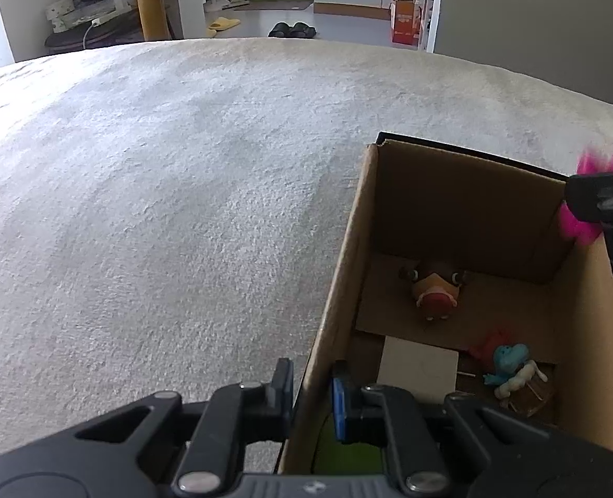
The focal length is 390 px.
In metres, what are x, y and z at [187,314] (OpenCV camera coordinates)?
(-0.077, 0.041, 0.240)

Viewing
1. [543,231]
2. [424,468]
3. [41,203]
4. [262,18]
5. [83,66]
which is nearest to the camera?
[424,468]

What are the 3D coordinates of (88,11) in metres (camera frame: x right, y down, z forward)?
(-0.815, -0.910, 1.088)

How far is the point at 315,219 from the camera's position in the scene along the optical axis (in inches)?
11.56

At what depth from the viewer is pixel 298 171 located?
13.27 inches

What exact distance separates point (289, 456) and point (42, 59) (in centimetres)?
106.9

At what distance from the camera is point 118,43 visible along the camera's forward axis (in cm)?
111.3

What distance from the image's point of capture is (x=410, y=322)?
22.0 cm

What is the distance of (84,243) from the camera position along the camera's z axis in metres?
0.29

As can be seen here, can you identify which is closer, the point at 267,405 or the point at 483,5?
the point at 267,405

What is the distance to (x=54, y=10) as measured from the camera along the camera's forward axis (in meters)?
1.05

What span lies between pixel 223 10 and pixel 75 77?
2.30 meters

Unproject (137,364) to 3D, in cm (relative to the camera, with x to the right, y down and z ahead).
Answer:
(-10.5, 7.0, 21.7)

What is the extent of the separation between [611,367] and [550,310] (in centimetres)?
8.4

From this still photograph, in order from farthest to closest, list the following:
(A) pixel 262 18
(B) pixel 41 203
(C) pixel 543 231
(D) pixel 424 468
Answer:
1. (A) pixel 262 18
2. (B) pixel 41 203
3. (C) pixel 543 231
4. (D) pixel 424 468

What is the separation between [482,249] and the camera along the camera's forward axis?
0.760 ft

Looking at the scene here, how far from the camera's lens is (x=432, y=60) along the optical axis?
566 mm

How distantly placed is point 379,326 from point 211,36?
215.6 centimetres

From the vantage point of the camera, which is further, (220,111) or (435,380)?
(220,111)

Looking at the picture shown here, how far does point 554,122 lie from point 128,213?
535 mm

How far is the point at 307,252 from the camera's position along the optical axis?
0.27 m

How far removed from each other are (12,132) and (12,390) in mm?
469

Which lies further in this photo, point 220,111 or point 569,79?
point 569,79
